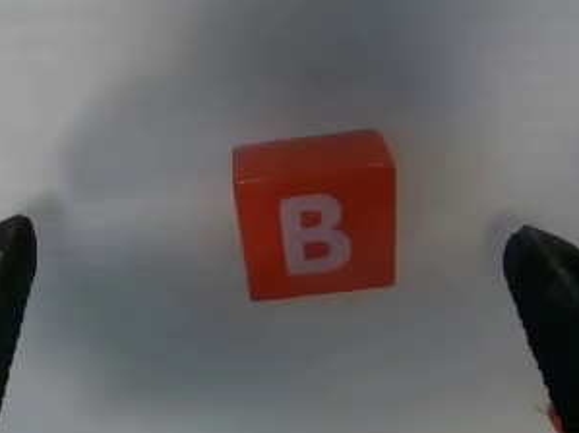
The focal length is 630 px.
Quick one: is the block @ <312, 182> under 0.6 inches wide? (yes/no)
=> no
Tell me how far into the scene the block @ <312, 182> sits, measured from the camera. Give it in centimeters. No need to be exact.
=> 11 centimeters
